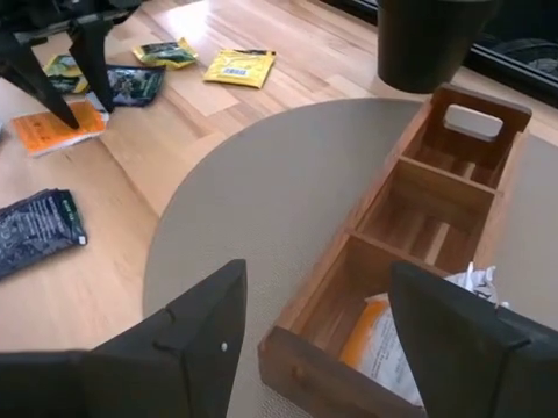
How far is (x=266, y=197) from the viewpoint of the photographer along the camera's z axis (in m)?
0.297

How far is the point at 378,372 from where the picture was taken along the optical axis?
15.7 centimetres

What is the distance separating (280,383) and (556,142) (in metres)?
0.340

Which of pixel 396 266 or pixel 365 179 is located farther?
pixel 365 179

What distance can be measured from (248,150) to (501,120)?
202mm

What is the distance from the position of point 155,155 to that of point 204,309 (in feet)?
0.927

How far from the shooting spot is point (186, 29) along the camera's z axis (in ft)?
1.639

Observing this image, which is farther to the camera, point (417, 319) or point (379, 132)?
point (379, 132)

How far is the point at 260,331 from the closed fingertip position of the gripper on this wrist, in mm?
130

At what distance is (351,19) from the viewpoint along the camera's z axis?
20.70 inches

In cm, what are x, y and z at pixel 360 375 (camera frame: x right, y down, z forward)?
(3.2, 6.6, 14.7)

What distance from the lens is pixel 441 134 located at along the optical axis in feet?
1.000

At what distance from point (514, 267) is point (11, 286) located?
0.335 m

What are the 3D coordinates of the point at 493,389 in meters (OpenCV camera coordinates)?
(0.036, 0.030, 0.062)

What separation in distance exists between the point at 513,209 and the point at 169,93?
338 millimetres

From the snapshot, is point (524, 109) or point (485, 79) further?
point (485, 79)

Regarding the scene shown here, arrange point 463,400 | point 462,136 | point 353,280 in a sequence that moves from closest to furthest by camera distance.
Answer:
point 463,400 → point 353,280 → point 462,136

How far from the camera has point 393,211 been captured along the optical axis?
0.273 m

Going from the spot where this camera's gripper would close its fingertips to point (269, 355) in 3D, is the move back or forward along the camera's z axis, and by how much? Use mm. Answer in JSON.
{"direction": "forward", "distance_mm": 58}

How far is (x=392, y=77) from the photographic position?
400 millimetres

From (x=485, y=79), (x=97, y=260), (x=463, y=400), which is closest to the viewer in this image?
(x=463, y=400)

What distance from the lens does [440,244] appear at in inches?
10.13

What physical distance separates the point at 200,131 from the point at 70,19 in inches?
5.65

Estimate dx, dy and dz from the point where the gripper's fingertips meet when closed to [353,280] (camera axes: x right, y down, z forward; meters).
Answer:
(0.033, 0.024, 0.120)

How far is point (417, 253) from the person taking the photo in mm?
253

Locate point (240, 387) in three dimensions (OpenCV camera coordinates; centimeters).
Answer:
(-2.1, 9.7, 20.4)

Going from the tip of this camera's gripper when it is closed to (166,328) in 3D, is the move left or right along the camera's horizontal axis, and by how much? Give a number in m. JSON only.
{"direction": "left", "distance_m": 0.032}
